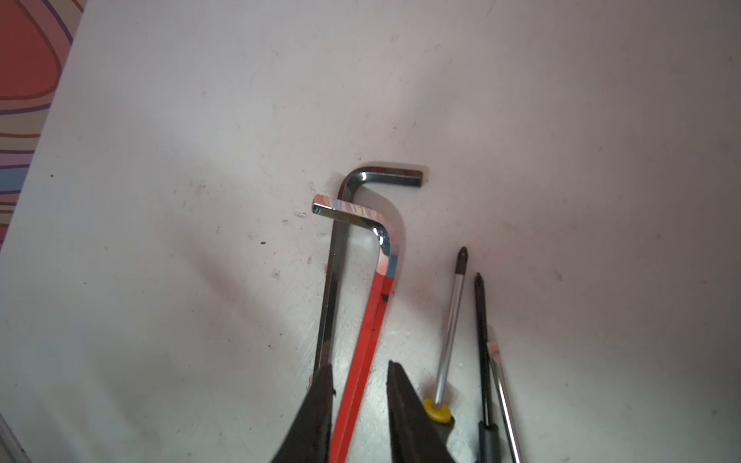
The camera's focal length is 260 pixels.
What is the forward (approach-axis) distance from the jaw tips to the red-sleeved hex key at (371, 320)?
43 mm
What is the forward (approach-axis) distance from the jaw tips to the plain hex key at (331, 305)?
54 mm
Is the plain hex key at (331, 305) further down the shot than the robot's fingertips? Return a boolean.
false
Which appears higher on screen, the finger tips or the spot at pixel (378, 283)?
the spot at pixel (378, 283)
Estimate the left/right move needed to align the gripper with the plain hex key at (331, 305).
left by 13 mm
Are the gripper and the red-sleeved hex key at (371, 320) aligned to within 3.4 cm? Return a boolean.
true
